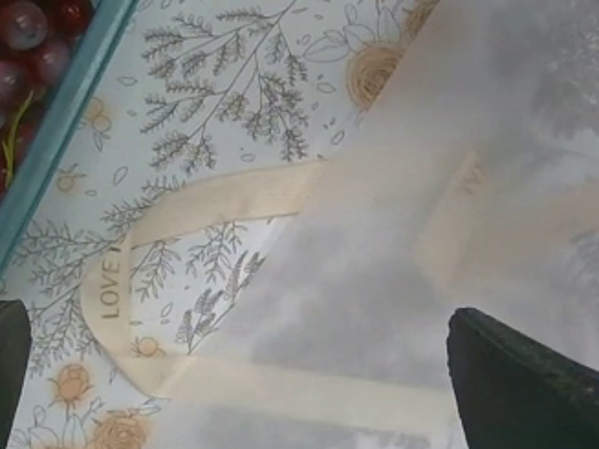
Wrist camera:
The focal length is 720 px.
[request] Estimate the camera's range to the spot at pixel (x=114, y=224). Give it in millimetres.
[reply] 378 millimetres
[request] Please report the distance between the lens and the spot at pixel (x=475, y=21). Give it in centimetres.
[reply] 40.1 centimetres
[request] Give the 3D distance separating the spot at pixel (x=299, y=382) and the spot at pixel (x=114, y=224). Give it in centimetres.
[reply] 13.0 centimetres
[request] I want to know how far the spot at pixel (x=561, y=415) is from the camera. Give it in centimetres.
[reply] 10.0 centimetres
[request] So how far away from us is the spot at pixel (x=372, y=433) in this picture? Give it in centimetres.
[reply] 38.8 centimetres
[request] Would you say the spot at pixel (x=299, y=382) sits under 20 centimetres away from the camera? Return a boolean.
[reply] false
